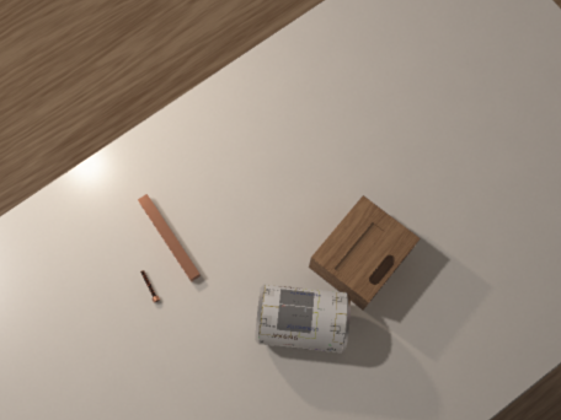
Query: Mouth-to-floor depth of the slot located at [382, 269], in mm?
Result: 18
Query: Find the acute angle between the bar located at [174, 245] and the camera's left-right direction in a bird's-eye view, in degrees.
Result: 56
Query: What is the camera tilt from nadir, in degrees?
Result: 18
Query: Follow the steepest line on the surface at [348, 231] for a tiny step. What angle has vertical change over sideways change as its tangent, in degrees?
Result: 0
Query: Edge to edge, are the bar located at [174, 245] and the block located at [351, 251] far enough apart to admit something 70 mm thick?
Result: Yes.
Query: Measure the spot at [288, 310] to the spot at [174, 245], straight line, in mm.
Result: 184
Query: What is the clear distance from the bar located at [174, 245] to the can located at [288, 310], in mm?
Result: 82
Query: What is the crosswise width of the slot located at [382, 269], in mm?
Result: 14
